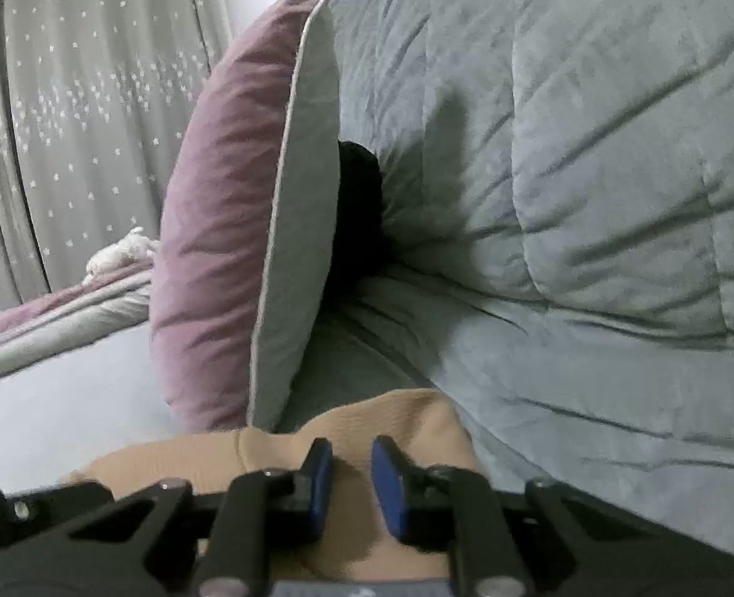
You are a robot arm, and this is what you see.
Q: Do you think the point at (x=103, y=56) or the point at (x=625, y=391) is closer to the camera?
A: point at (x=625, y=391)
Q: Which is farther out, the point at (x=655, y=440) or the point at (x=586, y=326)?
A: point at (x=586, y=326)
Q: The point at (x=641, y=472) — depth? Report lengths in cm.
A: 17.3
